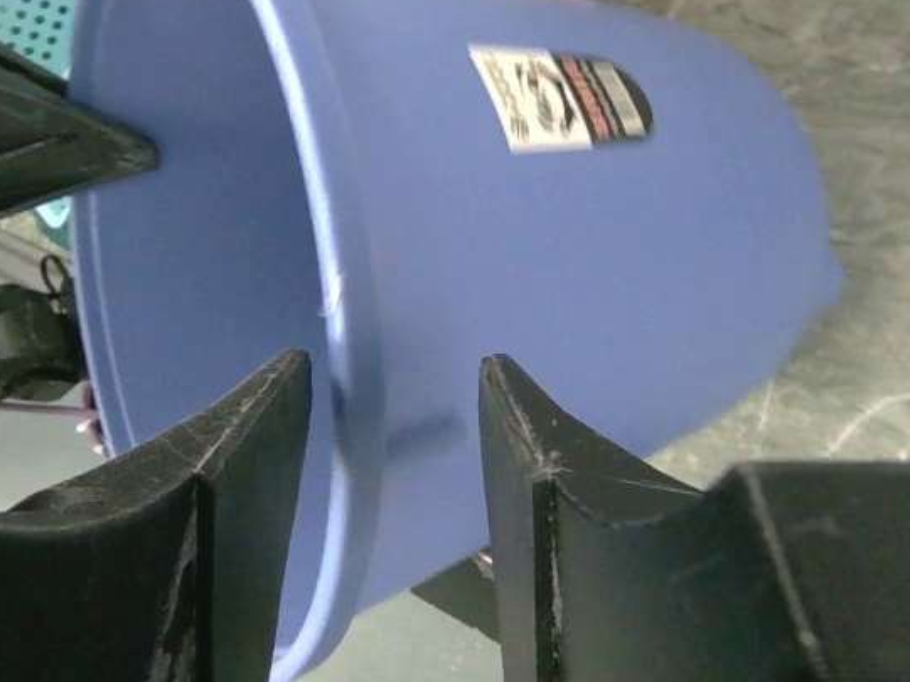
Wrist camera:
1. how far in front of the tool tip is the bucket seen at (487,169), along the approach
about 0.055 metres
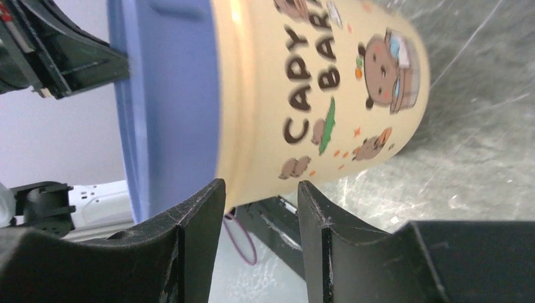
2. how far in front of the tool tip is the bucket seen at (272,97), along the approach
about 0.045 metres
